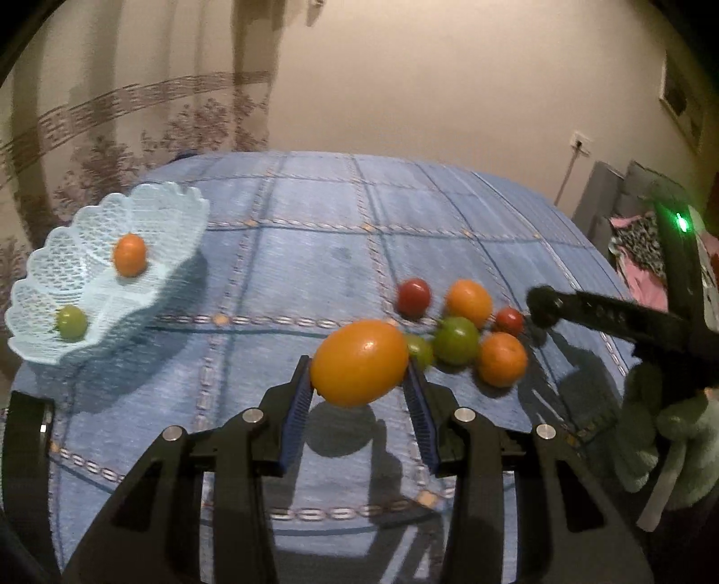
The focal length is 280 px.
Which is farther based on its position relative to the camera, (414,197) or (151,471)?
(414,197)

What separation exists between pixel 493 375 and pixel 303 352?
130mm

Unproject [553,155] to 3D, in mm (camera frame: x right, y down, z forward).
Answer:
(997, -708, 1008)

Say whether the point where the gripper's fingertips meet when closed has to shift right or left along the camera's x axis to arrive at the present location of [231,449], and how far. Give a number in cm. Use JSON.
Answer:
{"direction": "left", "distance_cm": 3.2}

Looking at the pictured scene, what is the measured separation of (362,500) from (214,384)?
0.365 ft

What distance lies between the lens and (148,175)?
1.101 ft

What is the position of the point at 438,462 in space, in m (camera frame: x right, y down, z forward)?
(0.021, 0.044, 0.061)

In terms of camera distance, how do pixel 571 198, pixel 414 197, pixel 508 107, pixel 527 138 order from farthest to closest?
pixel 571 198
pixel 527 138
pixel 508 107
pixel 414 197

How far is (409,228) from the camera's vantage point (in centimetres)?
31.0

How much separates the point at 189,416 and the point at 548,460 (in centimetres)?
17.4

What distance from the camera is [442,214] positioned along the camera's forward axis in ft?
1.13

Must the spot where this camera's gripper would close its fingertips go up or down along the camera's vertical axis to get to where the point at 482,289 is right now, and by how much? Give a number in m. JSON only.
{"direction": "up", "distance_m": 0.040}

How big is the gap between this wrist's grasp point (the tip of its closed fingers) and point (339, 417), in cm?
4.6

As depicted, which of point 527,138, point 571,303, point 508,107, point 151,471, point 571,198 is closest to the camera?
point 151,471

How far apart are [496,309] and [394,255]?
0.11 metres

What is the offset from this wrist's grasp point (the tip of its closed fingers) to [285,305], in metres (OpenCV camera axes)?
(-0.054, -0.027, 0.074)

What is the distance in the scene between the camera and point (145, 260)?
0.20m

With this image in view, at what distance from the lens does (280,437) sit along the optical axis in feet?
0.22

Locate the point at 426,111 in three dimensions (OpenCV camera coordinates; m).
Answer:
(0.284, -0.753, 0.930)

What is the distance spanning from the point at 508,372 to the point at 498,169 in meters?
1.27

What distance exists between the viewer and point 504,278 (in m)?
0.27

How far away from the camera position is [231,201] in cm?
30.0

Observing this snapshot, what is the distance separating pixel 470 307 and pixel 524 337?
0.236 ft

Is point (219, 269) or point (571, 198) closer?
point (219, 269)

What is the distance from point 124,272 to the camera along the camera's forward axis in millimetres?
185

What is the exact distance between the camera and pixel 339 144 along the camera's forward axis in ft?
3.36
